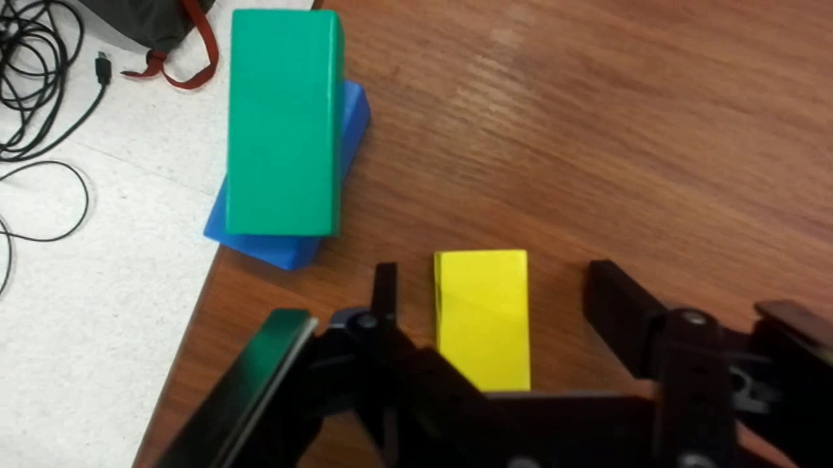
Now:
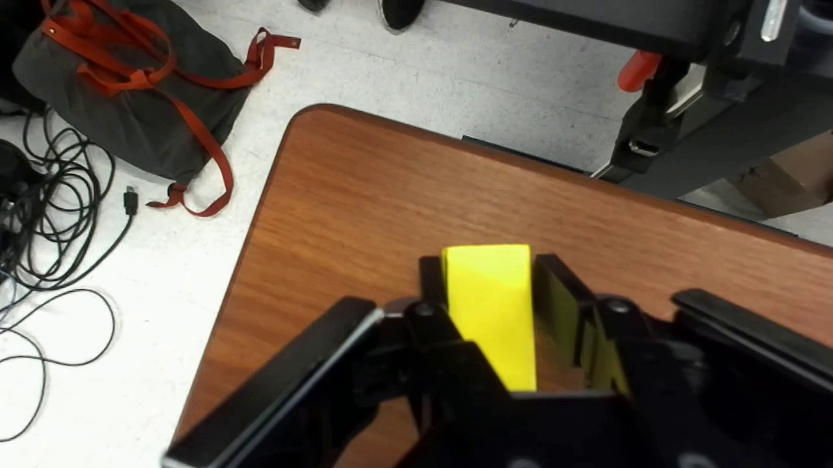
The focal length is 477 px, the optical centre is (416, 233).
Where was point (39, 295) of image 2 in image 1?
[1, 167]
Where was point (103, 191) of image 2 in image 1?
[70, 56]
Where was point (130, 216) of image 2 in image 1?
[103, 85]
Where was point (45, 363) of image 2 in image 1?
[11, 237]
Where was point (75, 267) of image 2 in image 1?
[40, 138]
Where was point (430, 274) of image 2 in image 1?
on the gripper
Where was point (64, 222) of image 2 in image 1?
[27, 88]
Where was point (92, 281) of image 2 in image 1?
[61, 153]
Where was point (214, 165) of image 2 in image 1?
[197, 35]
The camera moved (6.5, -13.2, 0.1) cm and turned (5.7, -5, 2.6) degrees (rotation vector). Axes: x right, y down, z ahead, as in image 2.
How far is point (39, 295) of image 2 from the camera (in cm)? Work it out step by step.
In image 1: (1, 167)
Lens distortion: small
Corrected for the turn = (1, 167) rotated by (-5.7, 5, -2.6) degrees = (70, 234)
Disparity in y = 234 − 295 = -61 px
Pixels from centre = 234 − 233 = 1 px
Depth = (focal length × move down − pixels from centre × move ahead) ÷ disparity = (477 × (-13.2) − 1 × 0.1) ÷ (-61) = (-6296.4 − 0.1) ÷ (-61) = -6296.5 ÷ (-61) = 103.2 cm
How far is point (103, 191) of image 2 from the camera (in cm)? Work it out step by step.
In image 1: (70, 56)
Lens distortion: small
Corrected for the turn = (70, 56) rotated by (-5.7, 5, -2.6) degrees = (133, 130)
Disparity in y = 130 − 191 = -61 px
Pixels from centre = 130 − 233 = -103 px
Depth = (focal length × move down − pixels from centre × move ahead) ÷ disparity = (477 × (-13.2) − (-103) × 0.1) ÷ (-61) = (-6296.4 − (-10.3)) ÷ (-61) = -6286.1 ÷ (-61) = 103.1 cm
